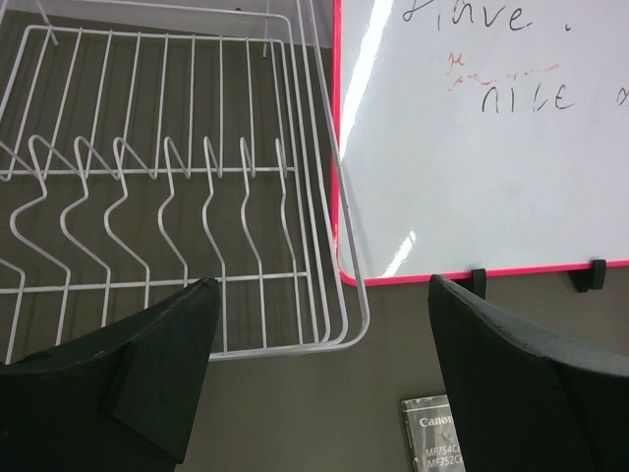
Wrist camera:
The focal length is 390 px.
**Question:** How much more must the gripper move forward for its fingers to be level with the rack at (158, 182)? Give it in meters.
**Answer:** 0.196

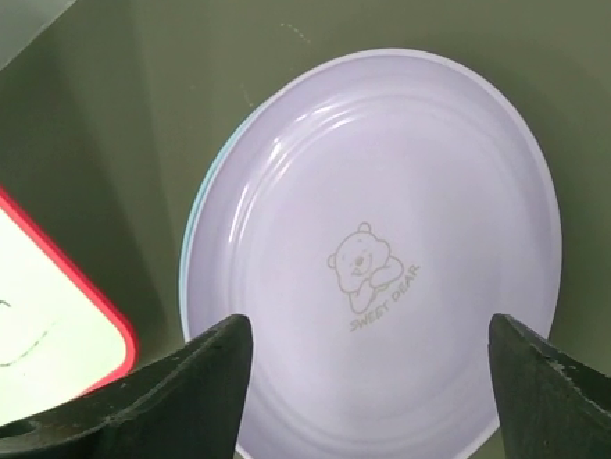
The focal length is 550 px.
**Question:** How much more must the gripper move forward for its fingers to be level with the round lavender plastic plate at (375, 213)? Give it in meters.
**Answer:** 0.103

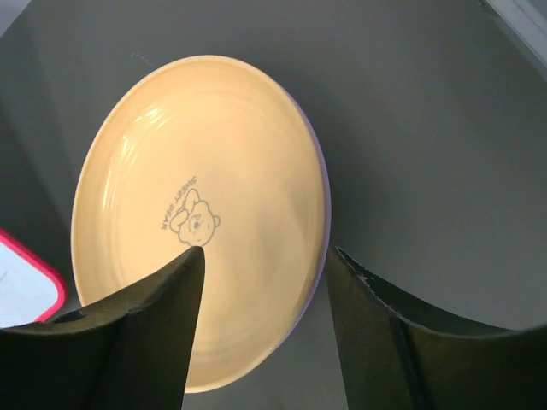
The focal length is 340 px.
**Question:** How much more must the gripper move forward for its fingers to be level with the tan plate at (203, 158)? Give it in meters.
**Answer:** 0.089

